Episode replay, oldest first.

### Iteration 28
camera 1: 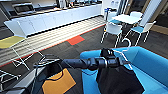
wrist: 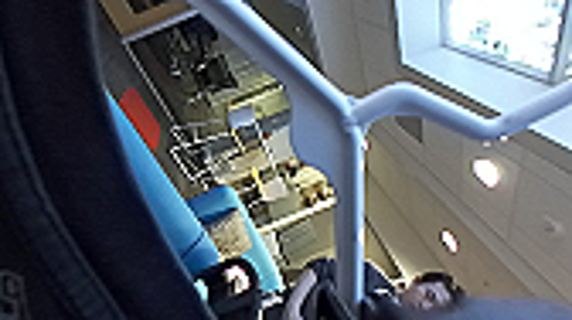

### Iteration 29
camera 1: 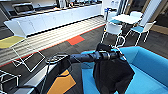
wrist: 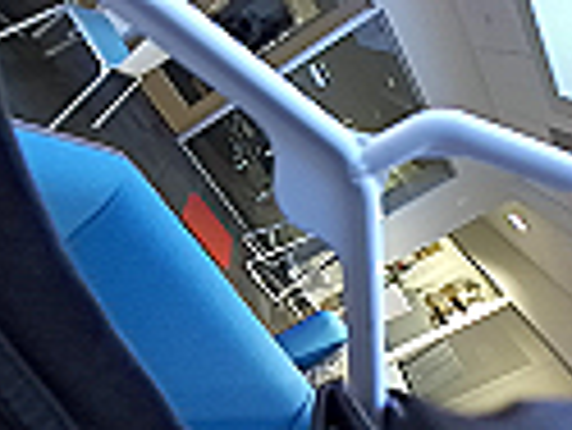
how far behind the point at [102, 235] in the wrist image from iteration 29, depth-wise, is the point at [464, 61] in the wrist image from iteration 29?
About 301.4 cm.
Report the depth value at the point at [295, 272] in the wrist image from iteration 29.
About 402.3 cm.
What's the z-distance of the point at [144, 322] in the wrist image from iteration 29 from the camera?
About 94.0 cm.
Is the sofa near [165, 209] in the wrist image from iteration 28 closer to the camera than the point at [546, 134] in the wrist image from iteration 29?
Yep.
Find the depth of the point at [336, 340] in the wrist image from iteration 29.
About 179.8 cm.
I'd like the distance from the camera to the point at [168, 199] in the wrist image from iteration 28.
About 104.0 cm.
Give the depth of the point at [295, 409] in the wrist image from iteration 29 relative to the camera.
About 105.6 cm.
